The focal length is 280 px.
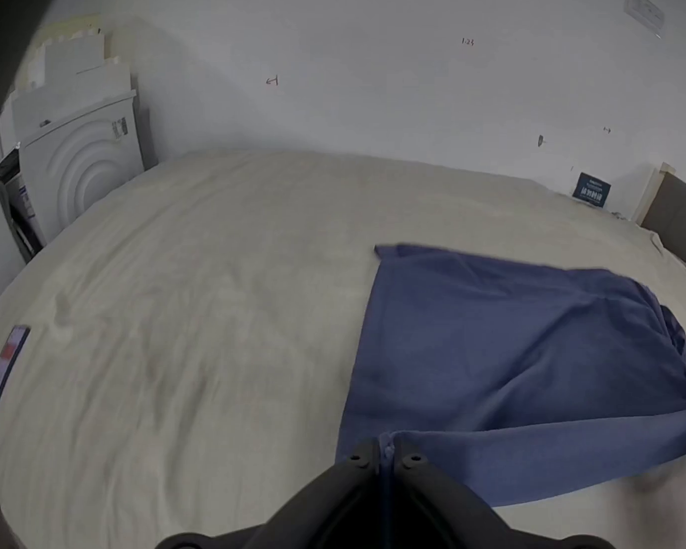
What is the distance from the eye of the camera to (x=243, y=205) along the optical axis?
21.61 inches

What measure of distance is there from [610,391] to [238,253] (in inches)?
20.92

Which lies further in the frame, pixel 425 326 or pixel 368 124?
pixel 368 124

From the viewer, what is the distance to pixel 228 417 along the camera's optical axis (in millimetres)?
221

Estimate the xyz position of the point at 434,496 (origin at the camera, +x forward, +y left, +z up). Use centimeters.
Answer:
(5.8, -2.3, -6.0)

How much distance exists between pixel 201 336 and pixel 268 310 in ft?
0.276

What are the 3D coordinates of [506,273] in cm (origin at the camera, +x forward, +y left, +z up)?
(36.4, -23.5, 0.8)

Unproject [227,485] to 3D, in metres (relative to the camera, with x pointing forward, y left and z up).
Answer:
(0.173, 0.102, -0.162)

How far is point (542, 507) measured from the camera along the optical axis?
139 millimetres

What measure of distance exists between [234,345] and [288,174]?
1.753 feet

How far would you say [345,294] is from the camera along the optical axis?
0.343 metres

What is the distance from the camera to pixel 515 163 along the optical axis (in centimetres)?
87.6

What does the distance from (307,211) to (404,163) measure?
482 millimetres

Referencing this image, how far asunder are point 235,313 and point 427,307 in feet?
0.734

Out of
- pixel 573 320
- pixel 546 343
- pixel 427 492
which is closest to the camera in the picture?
pixel 427 492

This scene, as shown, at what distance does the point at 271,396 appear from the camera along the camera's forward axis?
24.0 centimetres

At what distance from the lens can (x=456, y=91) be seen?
0.786 metres

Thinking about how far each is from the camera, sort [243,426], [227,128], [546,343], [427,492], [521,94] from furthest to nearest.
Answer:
[227,128] → [521,94] → [546,343] → [243,426] → [427,492]

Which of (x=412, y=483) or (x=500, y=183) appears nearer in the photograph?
(x=412, y=483)

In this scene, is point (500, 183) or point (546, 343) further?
point (500, 183)

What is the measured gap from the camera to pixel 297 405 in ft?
0.763

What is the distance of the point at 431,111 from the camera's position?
847 mm

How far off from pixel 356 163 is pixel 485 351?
70.0cm
